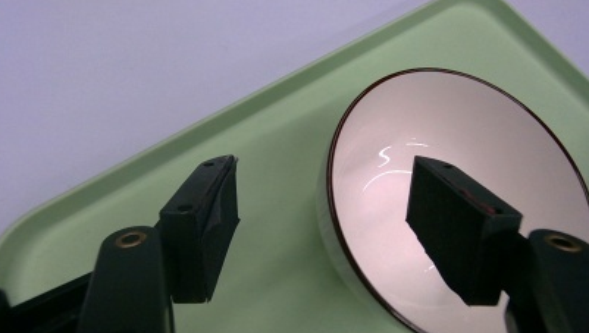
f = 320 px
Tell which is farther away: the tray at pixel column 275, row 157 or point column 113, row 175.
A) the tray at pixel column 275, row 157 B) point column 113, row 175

A

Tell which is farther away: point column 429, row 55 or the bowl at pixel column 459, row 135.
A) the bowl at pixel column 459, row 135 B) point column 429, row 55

B

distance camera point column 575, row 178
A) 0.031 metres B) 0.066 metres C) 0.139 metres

C

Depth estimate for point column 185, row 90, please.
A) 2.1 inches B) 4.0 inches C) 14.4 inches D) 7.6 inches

D

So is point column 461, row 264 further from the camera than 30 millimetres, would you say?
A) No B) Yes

B

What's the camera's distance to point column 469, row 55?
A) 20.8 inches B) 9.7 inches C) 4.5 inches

B

